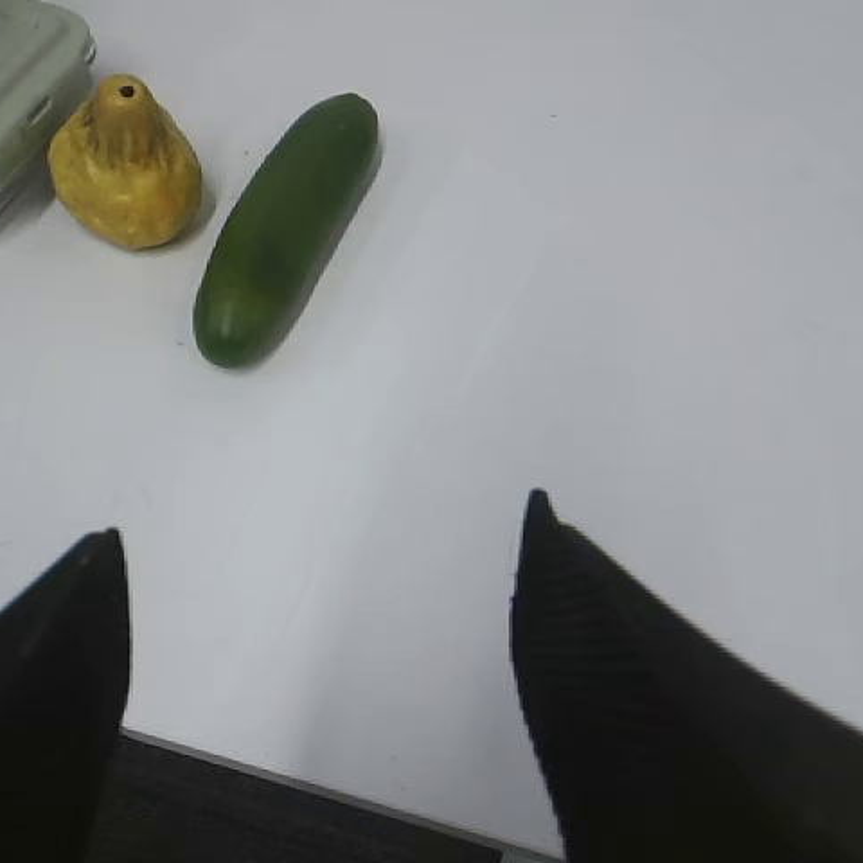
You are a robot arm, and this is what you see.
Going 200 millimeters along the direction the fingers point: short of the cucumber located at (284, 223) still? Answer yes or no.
yes

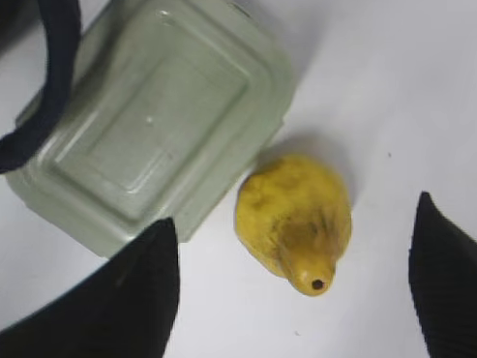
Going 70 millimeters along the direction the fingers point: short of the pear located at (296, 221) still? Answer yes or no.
yes

